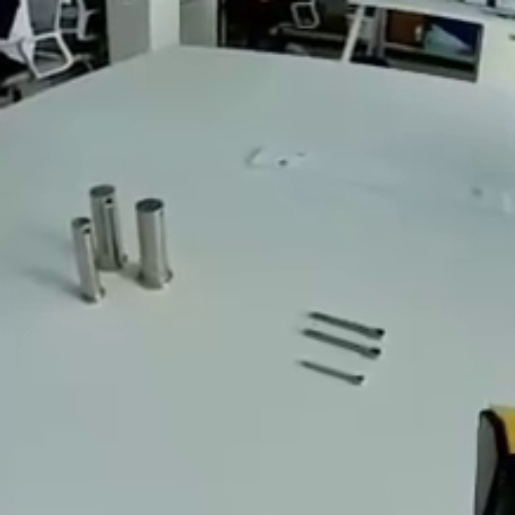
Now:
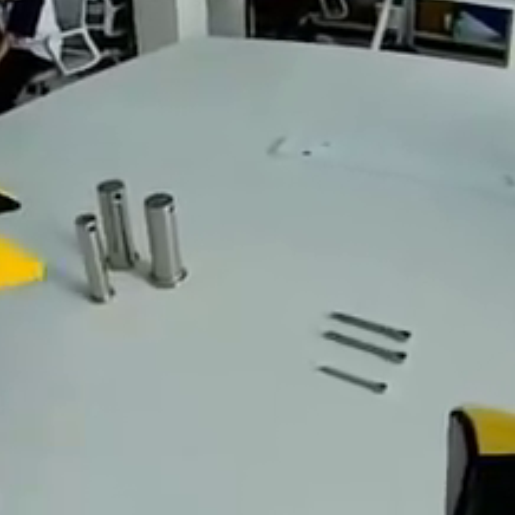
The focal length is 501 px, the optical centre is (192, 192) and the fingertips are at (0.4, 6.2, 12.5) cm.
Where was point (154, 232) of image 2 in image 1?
[144, 235]
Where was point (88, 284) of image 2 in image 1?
[80, 284]
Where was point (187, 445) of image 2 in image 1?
[180, 433]
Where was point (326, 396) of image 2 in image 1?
[305, 391]
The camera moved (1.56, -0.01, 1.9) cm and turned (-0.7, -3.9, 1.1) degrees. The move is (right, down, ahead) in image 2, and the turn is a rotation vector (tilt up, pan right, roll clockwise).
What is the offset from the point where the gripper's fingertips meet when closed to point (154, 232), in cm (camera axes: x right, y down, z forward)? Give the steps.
Same point in image 1: (144, 235)
Lens distortion: small
With the camera's turn undone = (144, 235) rotated by (0.7, 3.9, -1.1) degrees = (179, 229)
Shift in x = 179 − 154 = 25 px
Pixels from centre = 179 − 192 = -13 px
Depth = (focal length × move right − pixels from centre × move ahead) ÷ shift = (501 × 1.56 − (-13) × 1.9) ÷ 25 = (781.56 − (-24.7)) ÷ 25 = 806.26 ÷ 25 = 32.3 cm
Right of the camera = (x − centre x) × depth ÷ focal length = (154 − 192) × 32.3 ÷ 501 = -2.4 cm
Down from the camera = (y − centre y) × depth ÷ focal length = (232 − 192) × 32.3 ÷ 501 = 2.6 cm
Offset = (right, down, depth) − fingertips = (-2.4, 2.6, 32.3) − (0.4, 6.2, 12.5) = (-2.8, -3.6, 19.8) cm
Between the fingers? no
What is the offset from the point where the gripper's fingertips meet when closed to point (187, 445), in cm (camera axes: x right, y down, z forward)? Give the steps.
Same point in image 1: (180, 433)
Lens distortion: large, but it has little effect on this depth
With the camera's turn undone = (180, 433) rotated by (0.7, 3.9, -1.1) degrees = (219, 426)
Shift in x = 219 − 187 = 32 px
Pixels from centre = 219 − 192 = 27 px
Depth = (focal length × move right − pixels from centre × move ahead) ÷ shift = (501 × 1.56 − 27 × 1.9) ÷ 32 = (781.56 − 51.3) ÷ 32 = 730.26 ÷ 32 = 22.8 cm
Right of the camera ≈ -0.2 cm
Down from the camera ≈ 12.7 cm
Offset = (right, down, depth) − fingertips = (-0.2, 12.7, 22.8) − (0.4, 6.2, 12.5) = (-0.6, 6.5, 10.3) cm
Between the fingers? no
